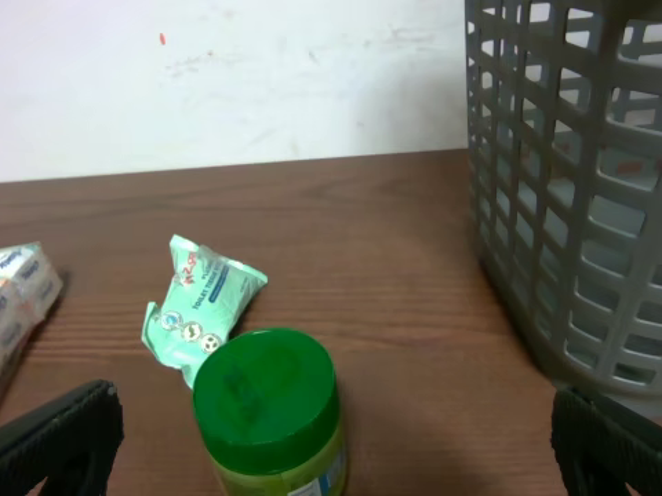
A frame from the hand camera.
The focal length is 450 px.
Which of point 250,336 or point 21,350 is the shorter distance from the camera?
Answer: Point 250,336
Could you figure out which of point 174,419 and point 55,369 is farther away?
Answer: Point 55,369
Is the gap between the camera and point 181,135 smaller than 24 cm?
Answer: No
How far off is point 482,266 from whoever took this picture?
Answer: 39.4 cm
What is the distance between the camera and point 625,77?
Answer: 15.6 cm
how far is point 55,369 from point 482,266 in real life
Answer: 35.3 cm
